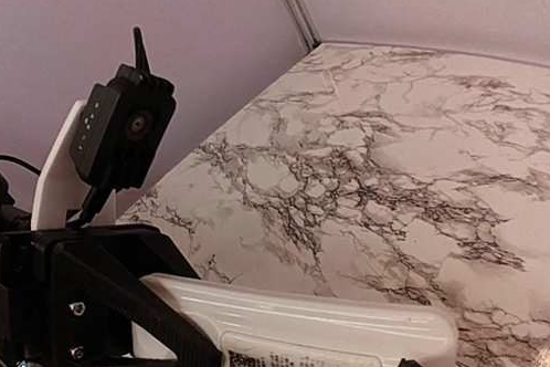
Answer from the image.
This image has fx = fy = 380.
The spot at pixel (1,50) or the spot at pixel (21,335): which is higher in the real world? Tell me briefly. It's the spot at pixel (1,50).
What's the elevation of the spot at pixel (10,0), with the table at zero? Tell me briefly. It's 40cm up.
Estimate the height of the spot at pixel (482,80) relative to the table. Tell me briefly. It's 0cm up.
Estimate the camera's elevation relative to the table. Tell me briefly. The camera is at 30cm.
